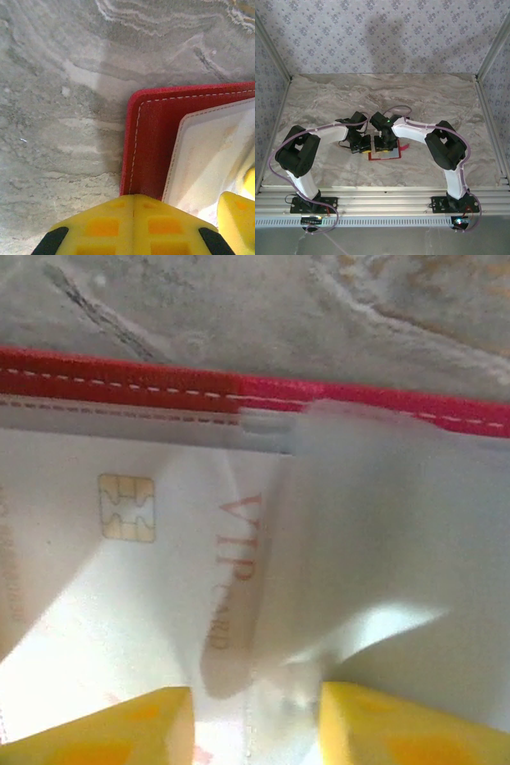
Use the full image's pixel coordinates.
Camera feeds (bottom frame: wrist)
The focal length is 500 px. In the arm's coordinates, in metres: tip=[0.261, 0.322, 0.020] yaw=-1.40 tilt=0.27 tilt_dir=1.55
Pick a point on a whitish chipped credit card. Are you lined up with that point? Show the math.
Whitish chipped credit card: at (125, 544)
Going straight down, the gripper lands at: (259, 707)
Offset right in the picture: about -0.022 m
Offset up in the picture: about 0.033 m
Picture right, in the arm's axes = (cos(yaw), sin(yaw)) = (cos(-1.40), sin(-1.40)) = (0.170, -0.985)
Picture up, in the arm's axes = (-sin(yaw), cos(yaw)) = (0.985, 0.170)
Move = offset right * picture right + offset up * picture up = -0.022 * (0.170, -0.985) + 0.033 * (0.985, 0.170) = (0.029, 0.027) m
Target = tip + move = (0.261, 0.322) + (0.029, 0.027) = (0.290, 0.349) m
Distance to move = sqrt(0.029^2 + 0.027^2) = 0.040 m
Lined up (within 0.02 m)? 0.040 >= 0.02, so no
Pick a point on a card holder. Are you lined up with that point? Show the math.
Card holder: at (71, 376)
Going straight down, the gripper lands at: (259, 707)
Offset right in the picture: about -0.026 m
Offset up in the picture: about 0.060 m
Picture right, in the arm's axes = (cos(yaw), sin(yaw)) = (cos(-1.40), sin(-1.40)) = (0.170, -0.985)
Picture up, in the arm's axes = (-sin(yaw), cos(yaw)) = (0.985, 0.170)
Move = offset right * picture right + offset up * picture up = -0.026 * (0.170, -0.985) + 0.060 * (0.985, 0.170) = (0.055, 0.036) m
Target = tip + move = (0.261, 0.322) + (0.055, 0.036) = (0.316, 0.358) m
Distance to move = sqrt(0.055^2 + 0.036^2) = 0.066 m
Lined up (within 0.02 m)? 0.066 >= 0.02, so no
